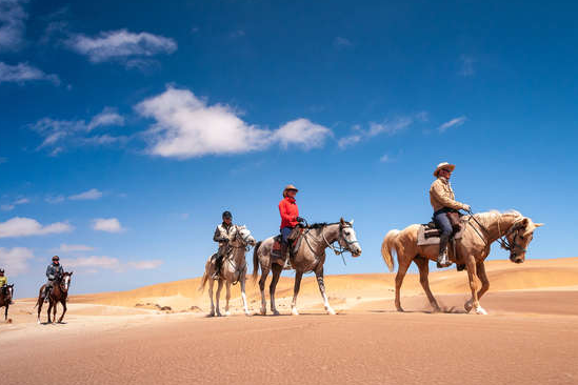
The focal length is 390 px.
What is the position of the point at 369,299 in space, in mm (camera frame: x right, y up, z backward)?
(3734, -5018, -18062)

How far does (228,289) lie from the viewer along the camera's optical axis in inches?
497

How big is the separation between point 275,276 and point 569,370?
858 centimetres

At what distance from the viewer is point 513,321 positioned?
194 inches

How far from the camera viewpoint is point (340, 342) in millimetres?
3735

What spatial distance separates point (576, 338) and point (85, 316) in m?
23.3

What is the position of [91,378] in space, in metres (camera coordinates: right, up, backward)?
(-1.53, -1.44, -2.95)

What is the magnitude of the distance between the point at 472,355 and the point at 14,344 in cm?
668

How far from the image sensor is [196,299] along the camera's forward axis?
1416 inches

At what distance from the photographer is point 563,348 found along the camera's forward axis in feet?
10.2

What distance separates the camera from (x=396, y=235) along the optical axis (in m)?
10.8

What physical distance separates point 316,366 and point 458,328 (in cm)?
220

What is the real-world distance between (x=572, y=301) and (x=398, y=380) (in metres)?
12.2

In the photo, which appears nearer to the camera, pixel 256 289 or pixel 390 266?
pixel 390 266

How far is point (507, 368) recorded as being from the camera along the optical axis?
2.62m

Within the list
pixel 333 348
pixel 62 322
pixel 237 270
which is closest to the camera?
pixel 333 348

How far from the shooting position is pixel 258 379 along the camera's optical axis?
266cm

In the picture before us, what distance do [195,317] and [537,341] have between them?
403 inches

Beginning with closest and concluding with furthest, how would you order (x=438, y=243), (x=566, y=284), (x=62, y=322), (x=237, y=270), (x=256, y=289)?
1. (x=438, y=243)
2. (x=237, y=270)
3. (x=62, y=322)
4. (x=566, y=284)
5. (x=256, y=289)

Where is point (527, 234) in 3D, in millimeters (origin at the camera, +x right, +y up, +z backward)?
(5224, -921, -8523)

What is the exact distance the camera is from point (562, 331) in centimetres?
388

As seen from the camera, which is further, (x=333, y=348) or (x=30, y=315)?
(x=30, y=315)

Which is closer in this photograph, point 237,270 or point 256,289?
point 237,270
